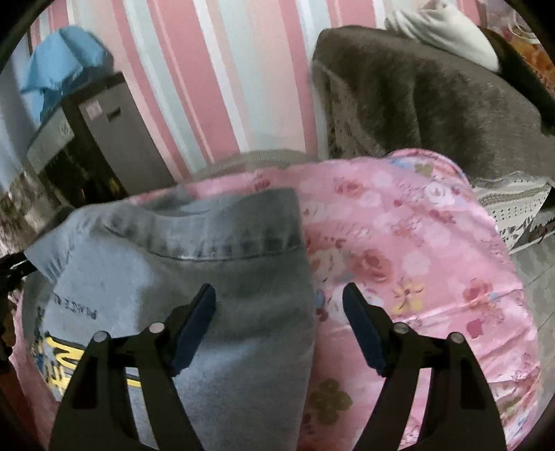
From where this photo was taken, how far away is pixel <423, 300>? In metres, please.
0.128 m
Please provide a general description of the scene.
A grey cloth lies in folds on a pink floral cover, with black gripper fingers extending into view from the bottom. Behind it are a piece of furniture with a brownish-grey covering and striped hanging fabric. Other patterned fabrics are visible around the edges.
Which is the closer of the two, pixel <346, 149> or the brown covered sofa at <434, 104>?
the brown covered sofa at <434, 104>
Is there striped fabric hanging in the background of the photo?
Yes, striped fabric is hanging in the background.
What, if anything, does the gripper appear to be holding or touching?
The gripper does not appear to have anything clasped between its fingers, although its left fingers are over the grey cloth and may be touching it.
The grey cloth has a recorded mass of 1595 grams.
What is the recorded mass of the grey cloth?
The recorded mass of the grey cloth is 1595 grams.
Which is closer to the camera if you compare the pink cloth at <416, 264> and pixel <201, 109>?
the pink cloth at <416, 264>
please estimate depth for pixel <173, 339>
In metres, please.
0.068 m
